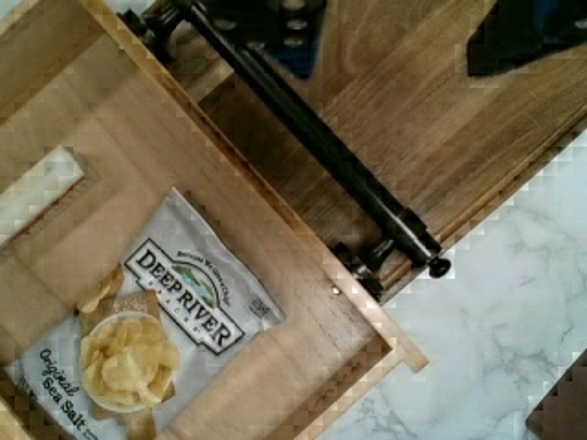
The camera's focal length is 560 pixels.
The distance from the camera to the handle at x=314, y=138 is 38.6 centimeters.
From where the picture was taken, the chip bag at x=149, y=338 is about 40.3 centimeters away.
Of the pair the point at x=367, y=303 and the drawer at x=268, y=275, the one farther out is the drawer at x=268, y=275.
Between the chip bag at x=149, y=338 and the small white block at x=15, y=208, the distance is 14.2 centimeters.
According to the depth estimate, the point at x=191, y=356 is 40.0 centimeters from the camera.
